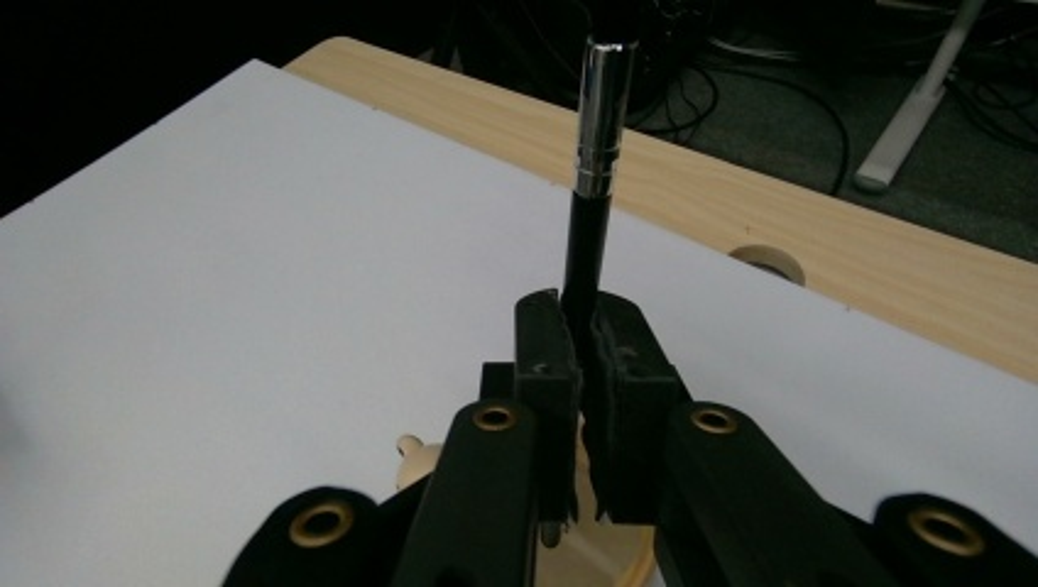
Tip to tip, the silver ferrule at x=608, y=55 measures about 2.2 cm.
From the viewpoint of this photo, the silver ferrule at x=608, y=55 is 7.1 cm away.
